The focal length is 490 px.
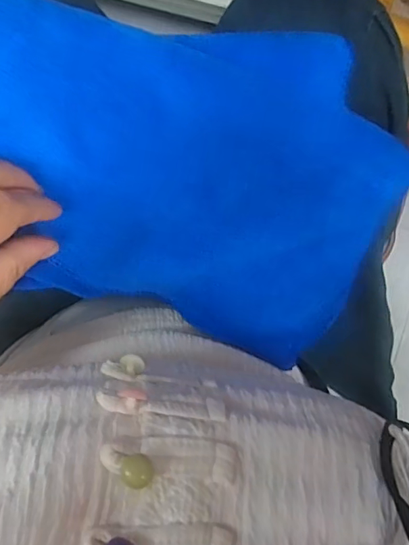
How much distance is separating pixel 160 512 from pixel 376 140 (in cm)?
24.1

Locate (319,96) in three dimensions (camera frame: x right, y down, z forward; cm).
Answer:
(6.9, -10.7, 29.7)

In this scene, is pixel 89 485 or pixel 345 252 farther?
pixel 345 252

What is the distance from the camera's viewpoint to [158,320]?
13.44 inches

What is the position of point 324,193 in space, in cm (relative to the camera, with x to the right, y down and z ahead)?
(7.3, -4.9, 30.4)

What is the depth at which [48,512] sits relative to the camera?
0.172 meters

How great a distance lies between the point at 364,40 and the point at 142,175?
7.54 inches

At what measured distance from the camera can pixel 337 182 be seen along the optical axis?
0.992 feet

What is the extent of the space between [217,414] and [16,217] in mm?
132

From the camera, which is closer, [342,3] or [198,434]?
[198,434]

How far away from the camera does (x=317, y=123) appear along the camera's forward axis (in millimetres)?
298

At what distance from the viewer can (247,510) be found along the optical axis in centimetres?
19.1

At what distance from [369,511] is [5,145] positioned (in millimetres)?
260

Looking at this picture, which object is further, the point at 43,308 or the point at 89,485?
the point at 43,308

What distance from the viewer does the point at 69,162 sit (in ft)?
0.964

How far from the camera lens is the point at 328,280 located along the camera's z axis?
1.088 ft

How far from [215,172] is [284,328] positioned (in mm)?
115

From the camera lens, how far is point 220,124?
0.985ft

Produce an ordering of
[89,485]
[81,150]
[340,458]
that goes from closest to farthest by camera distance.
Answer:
[89,485] → [340,458] → [81,150]

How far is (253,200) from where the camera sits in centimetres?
30.8

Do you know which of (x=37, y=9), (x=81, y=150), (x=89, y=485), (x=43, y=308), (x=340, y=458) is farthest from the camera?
(x=43, y=308)

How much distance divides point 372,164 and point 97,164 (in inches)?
6.62

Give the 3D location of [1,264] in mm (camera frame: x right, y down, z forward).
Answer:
(-107, -4, 251)
